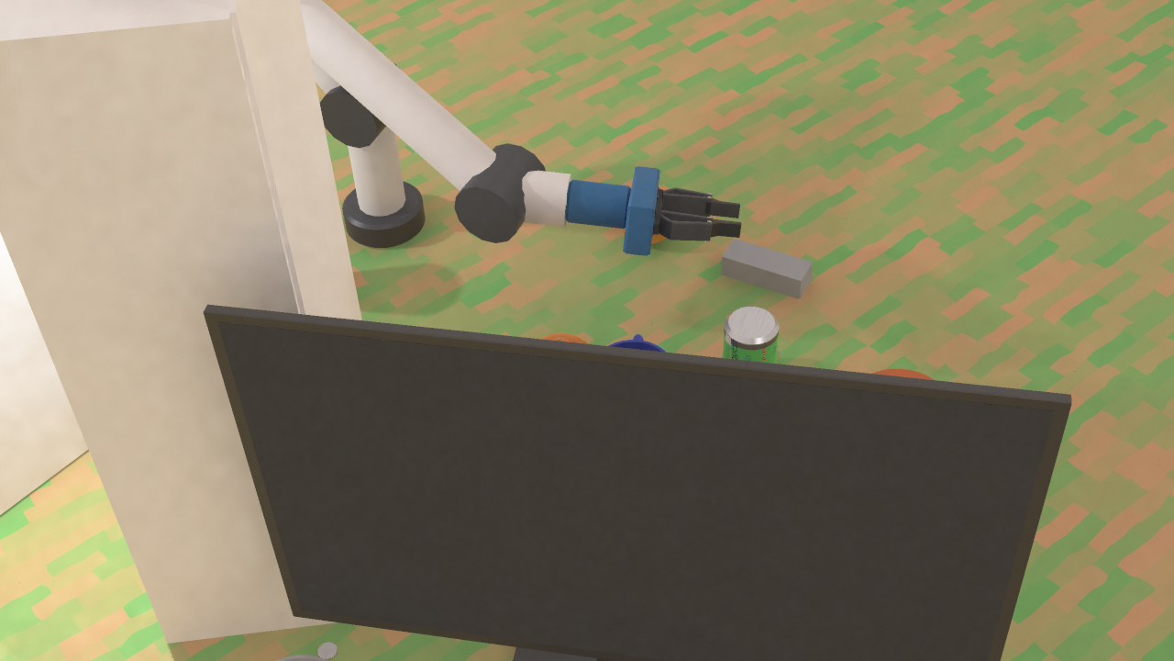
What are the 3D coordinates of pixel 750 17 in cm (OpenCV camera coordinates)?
(22.9, -43.7, 206.3)

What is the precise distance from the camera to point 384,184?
66.60 inches

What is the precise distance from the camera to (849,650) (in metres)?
1.140

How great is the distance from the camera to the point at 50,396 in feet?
4.739

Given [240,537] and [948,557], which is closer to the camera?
[948,557]

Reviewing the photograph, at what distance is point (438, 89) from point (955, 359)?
792mm

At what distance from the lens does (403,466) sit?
108.5 cm

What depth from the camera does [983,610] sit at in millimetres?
1076

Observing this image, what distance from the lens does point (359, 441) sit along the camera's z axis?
1.074 m

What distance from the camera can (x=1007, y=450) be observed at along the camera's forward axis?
957mm

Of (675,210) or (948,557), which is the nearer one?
(948,557)

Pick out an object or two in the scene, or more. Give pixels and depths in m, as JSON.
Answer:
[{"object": "block", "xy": [767, 268], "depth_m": 1.642}]

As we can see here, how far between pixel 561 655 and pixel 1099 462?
1.877ft

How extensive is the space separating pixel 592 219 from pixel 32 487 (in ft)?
2.054

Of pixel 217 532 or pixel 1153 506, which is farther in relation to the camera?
pixel 1153 506

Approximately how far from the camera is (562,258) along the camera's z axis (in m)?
1.709

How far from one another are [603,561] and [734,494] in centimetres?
13.6

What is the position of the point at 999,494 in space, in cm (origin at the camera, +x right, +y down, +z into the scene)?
(27.6, 11.0, 98.8)
